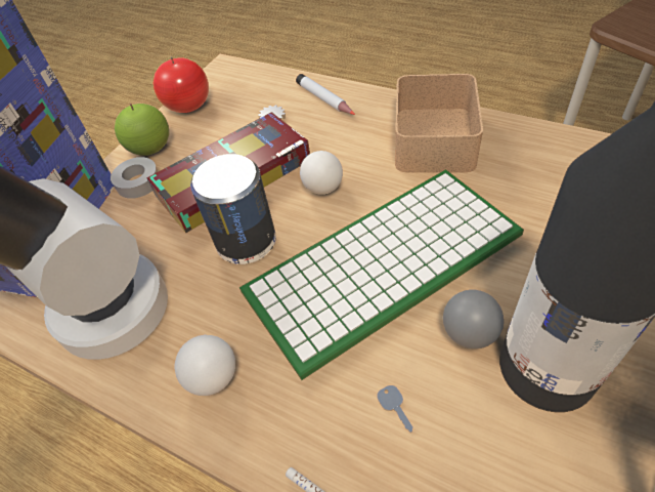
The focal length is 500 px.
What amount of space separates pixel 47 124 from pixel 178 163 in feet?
0.510

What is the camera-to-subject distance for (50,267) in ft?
1.376

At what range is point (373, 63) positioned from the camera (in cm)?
204.8

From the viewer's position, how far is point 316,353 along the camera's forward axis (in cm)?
49.6

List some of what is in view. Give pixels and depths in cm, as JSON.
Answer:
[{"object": "box", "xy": [250, 141], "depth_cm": 68.0}, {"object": "can", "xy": [234, 208], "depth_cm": 51.8}, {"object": "ball", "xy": [321, 172], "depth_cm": 61.4}, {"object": "key", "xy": [393, 404], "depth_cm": 46.7}]

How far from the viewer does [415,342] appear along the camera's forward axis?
0.509 metres

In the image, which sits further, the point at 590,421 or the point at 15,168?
the point at 15,168

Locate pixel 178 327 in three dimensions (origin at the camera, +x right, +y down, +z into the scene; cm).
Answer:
(-16.1, 8.8, 54.6)

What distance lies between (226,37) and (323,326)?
2108mm

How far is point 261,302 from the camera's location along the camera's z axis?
53.6 cm

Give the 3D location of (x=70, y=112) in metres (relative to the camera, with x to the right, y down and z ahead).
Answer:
(-0.308, -0.160, 0.604)

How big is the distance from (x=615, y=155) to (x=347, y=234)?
1.112 ft

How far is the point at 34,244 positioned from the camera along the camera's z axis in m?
0.415

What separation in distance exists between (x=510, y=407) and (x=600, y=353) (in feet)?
0.398

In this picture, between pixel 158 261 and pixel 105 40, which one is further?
pixel 105 40

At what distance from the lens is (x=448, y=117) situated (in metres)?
0.726

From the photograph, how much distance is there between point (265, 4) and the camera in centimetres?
246.5
